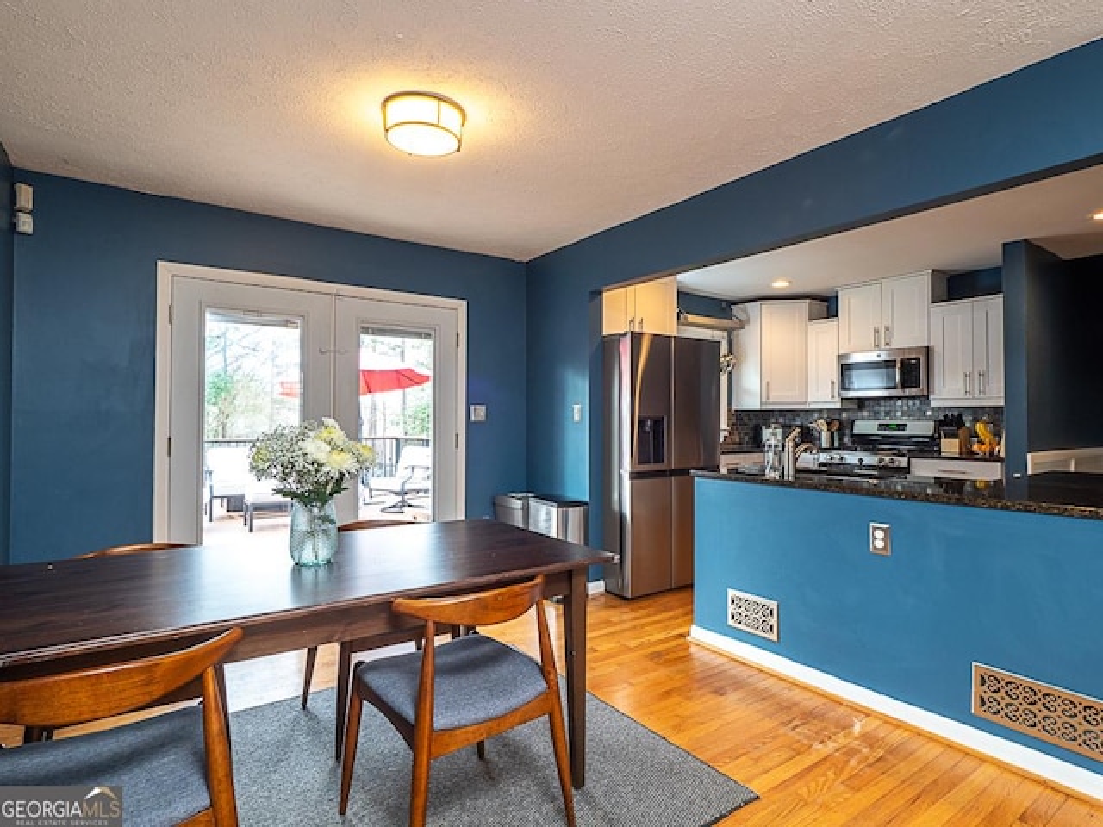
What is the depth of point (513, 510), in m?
4.27
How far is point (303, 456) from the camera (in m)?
1.78
